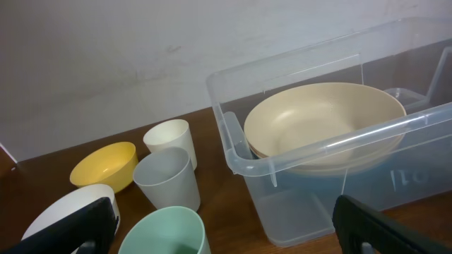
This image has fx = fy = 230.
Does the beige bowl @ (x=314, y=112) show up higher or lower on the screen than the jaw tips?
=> Higher.
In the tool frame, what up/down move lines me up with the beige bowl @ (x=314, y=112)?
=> Down 7.8cm.
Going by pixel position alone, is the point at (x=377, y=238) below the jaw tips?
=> Yes.
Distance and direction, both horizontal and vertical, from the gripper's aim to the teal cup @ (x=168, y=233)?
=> Left 5.9cm, down 12.7cm.
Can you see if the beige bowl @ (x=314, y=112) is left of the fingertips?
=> No.
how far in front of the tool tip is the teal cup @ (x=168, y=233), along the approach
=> 9.1cm.
